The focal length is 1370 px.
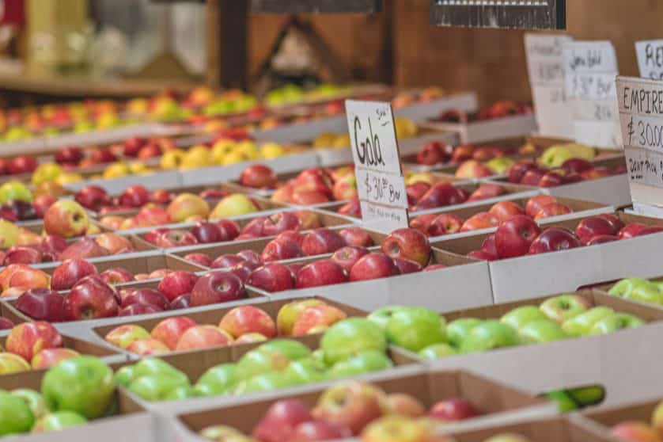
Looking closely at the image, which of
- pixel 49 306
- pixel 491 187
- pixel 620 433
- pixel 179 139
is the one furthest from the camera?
pixel 179 139

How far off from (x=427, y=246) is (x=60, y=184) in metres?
2.14

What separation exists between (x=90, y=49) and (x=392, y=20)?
3.94 meters

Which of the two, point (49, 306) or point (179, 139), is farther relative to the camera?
point (179, 139)

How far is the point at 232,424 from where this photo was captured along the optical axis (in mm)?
2052

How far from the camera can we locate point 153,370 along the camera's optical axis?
7.57ft

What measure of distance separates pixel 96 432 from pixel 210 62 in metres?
6.24

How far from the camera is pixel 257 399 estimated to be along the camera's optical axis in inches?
81.2

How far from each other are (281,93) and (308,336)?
17.1ft

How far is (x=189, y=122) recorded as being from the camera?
21.9 ft

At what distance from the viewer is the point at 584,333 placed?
7.97ft

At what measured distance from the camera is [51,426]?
213 cm

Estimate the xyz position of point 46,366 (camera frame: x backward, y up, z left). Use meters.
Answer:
(-2.51, -0.27, 0.52)

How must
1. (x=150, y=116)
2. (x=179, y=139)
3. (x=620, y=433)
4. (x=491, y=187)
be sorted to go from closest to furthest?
(x=620, y=433), (x=491, y=187), (x=179, y=139), (x=150, y=116)

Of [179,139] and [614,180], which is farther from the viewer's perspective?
[179,139]

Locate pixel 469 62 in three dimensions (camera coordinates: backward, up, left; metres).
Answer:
(-7.21, 0.83, -0.73)

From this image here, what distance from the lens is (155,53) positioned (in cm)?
1014

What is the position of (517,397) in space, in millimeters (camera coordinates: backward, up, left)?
(-1977, -252, -266)

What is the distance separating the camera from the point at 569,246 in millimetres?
3199

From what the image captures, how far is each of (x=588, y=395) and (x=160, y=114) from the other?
17.0 feet

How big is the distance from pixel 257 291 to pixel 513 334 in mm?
792

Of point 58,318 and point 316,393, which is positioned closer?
point 316,393

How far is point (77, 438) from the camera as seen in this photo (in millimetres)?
2067
